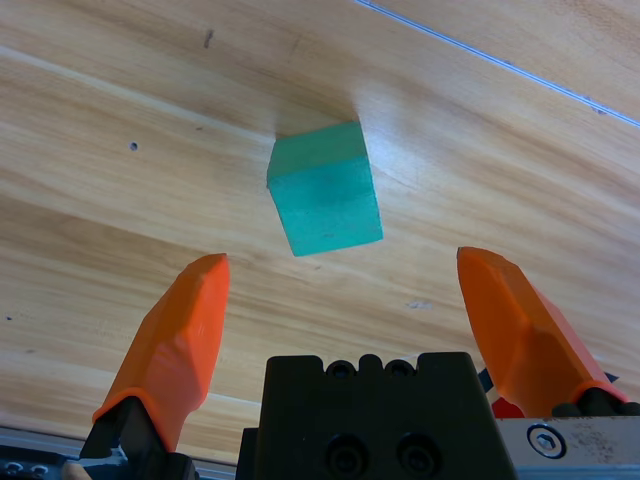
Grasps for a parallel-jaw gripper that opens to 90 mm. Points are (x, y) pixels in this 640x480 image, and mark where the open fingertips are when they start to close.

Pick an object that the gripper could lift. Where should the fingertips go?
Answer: [[263, 191], [394, 163]]

